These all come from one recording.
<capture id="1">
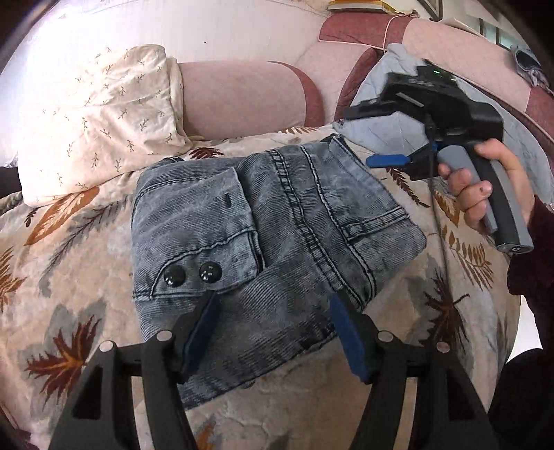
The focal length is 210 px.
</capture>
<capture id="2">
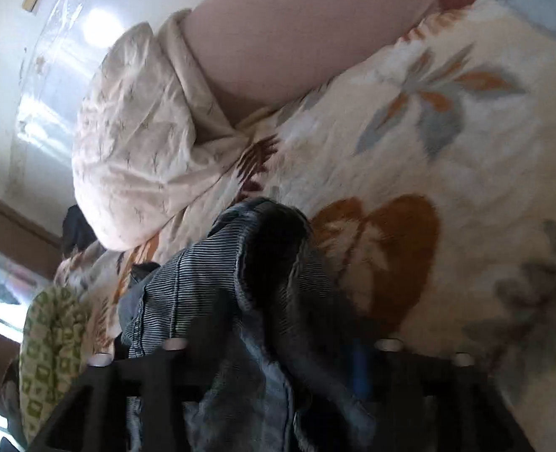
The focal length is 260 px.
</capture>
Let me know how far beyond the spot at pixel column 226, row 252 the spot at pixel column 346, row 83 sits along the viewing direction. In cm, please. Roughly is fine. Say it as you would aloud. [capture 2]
Fourteen centimetres.
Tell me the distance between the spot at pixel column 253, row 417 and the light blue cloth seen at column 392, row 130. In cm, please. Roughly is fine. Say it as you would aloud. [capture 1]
Sixty centimetres.
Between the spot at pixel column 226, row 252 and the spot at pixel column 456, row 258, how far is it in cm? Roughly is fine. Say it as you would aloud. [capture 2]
Twelve centimetres.
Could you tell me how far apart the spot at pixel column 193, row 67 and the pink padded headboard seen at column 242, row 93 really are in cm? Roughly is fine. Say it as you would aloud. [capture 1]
Fifteen centimetres.
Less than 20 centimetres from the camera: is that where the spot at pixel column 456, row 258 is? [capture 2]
Yes.
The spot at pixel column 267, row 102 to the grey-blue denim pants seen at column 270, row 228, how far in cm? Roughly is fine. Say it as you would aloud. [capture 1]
Forty-seven centimetres.
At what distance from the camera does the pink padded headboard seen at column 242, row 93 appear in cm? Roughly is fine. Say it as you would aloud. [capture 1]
Forty-two centimetres.
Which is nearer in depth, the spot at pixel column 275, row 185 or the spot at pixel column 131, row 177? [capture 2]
The spot at pixel column 275, row 185.
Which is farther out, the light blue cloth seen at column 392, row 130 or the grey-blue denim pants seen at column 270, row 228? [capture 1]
The light blue cloth.
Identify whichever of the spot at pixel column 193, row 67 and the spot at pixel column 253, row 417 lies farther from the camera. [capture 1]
The spot at pixel column 193, row 67.
